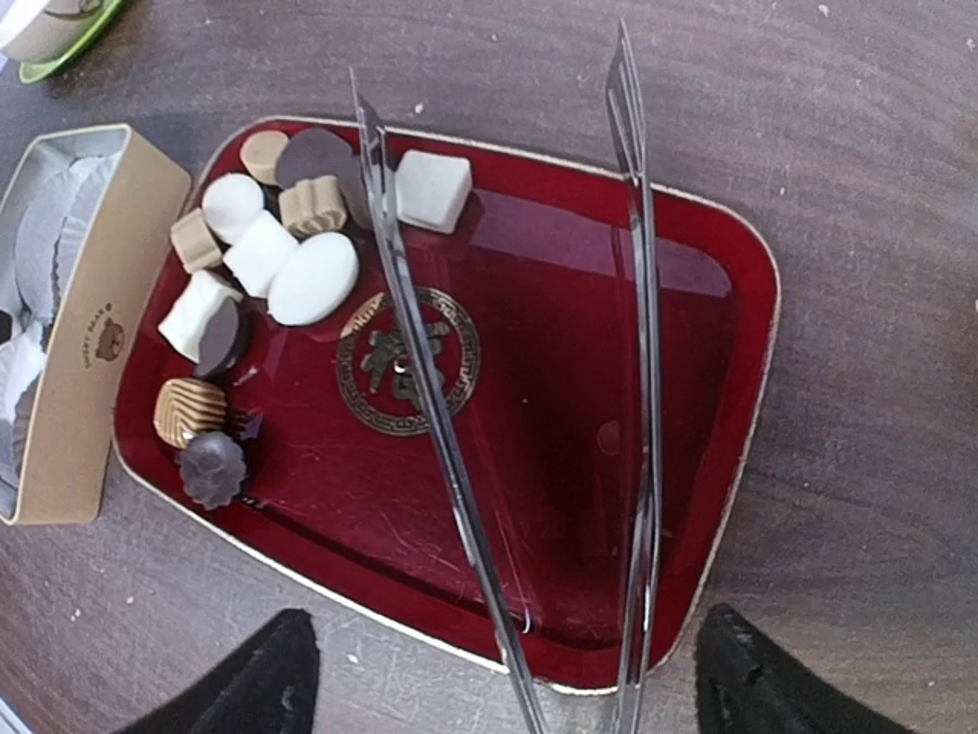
Prompt: how far the shallow dark red tray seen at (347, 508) from gripper fingers
Measure in cm.
Response: 10.3 centimeters.

Prompt: Where is the box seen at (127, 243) left-right relative to the gripper fingers, and how far? Measure in cm.
Response: Left: 16.7 centimeters.

Prompt: From the fingertips, how far forward (along the gripper axis) is the chocolate seen at (225, 340)? Measure in cm.
Response: 11.1 centimeters.

